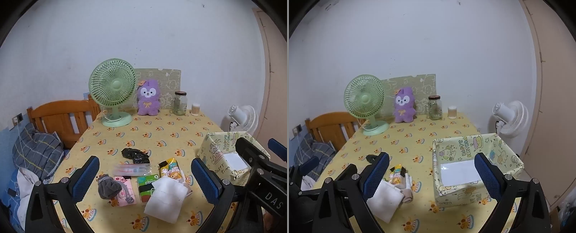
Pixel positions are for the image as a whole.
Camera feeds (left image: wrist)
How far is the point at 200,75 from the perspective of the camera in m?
0.643

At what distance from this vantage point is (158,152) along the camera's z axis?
362 mm

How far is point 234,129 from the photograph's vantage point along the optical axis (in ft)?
2.121

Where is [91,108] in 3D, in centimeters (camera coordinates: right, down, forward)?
(-37.0, -11.7, 70.9)

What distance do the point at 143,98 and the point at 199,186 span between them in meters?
0.524

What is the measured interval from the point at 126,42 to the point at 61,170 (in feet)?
2.459

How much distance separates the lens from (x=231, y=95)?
692 mm

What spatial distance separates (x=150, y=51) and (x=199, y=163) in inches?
27.61

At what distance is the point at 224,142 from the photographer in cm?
28.1

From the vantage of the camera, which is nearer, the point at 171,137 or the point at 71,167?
the point at 71,167

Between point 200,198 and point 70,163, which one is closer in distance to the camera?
point 200,198

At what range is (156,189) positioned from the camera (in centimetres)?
18.9

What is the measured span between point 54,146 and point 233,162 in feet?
3.562

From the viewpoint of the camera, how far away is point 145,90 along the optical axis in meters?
0.629

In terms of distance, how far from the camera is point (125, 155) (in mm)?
332

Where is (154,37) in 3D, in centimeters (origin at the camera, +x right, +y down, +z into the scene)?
(6.1, -55.8, 53.4)

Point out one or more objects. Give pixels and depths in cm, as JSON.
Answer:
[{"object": "cartoon-print pack", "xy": [169, 167], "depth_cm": 25.9}, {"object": "green tissue pack", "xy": [145, 183], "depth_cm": 23.3}, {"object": "white folded cloth", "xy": [166, 199], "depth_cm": 17.4}, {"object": "green fan", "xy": [113, 89], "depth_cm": 41.5}, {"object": "patterned box", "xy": [215, 149], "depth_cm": 22.1}, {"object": "pink packet", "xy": [125, 194], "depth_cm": 21.3}]

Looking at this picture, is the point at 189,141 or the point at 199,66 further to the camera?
the point at 199,66
